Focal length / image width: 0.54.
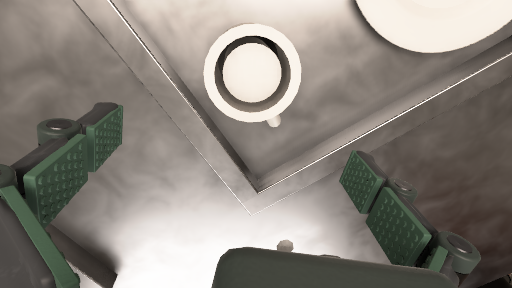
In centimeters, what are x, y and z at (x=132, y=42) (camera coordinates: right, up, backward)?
(-13.5, 11.1, -30.5)

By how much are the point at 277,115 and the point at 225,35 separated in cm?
10.3

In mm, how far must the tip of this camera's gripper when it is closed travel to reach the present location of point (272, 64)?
140

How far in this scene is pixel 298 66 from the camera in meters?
0.274

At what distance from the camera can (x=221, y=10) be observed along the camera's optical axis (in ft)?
1.082

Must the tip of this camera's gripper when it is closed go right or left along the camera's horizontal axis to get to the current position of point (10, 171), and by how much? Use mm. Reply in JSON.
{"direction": "left", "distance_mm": 68}

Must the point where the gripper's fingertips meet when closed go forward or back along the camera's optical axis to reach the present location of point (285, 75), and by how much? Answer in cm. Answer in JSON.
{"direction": "forward", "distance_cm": 13.3}

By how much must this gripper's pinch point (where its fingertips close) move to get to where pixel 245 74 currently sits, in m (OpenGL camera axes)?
(-0.002, 0.072, -0.113)

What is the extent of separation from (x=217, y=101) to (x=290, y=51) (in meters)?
0.087

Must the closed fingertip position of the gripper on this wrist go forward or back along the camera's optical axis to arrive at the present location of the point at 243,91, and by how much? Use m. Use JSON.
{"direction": "forward", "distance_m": 0.121}

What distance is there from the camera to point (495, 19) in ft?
1.131

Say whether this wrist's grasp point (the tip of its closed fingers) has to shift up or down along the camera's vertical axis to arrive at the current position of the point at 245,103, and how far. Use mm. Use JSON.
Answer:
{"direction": "up", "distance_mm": 48}

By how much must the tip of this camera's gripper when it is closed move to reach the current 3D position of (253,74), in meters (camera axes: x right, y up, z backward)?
(0.007, 0.072, -0.114)

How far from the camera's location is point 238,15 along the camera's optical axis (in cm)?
33.3

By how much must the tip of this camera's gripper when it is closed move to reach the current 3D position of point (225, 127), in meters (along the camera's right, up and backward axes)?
(-0.034, 0.025, -0.223)

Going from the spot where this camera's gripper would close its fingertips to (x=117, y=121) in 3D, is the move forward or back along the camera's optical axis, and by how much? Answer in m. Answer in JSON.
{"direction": "back", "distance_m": 0.022}

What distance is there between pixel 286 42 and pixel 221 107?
0.089 meters

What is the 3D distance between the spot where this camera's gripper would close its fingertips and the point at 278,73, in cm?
14.1

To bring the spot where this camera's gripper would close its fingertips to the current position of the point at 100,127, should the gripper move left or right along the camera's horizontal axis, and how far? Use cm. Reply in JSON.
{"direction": "left", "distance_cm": 6.4}

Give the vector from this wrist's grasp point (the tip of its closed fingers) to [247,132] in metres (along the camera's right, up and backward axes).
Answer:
(-0.003, 0.018, -0.229)
